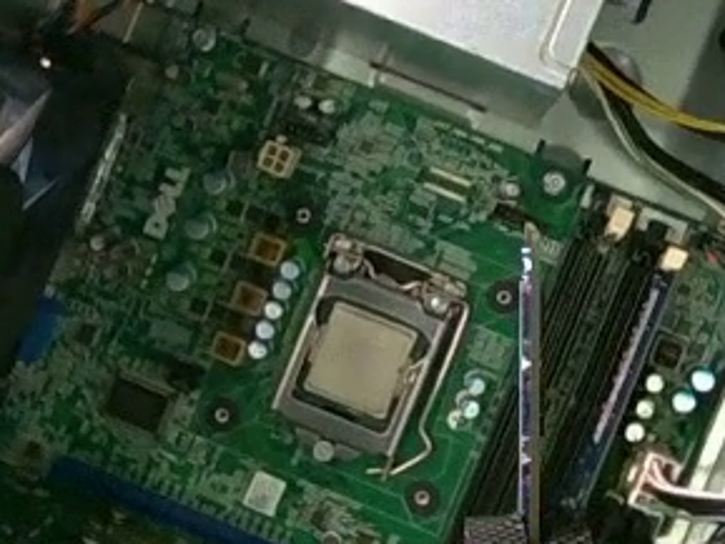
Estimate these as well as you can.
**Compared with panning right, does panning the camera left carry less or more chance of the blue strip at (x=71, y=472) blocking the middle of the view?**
More

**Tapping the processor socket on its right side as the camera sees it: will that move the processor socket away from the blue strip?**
No

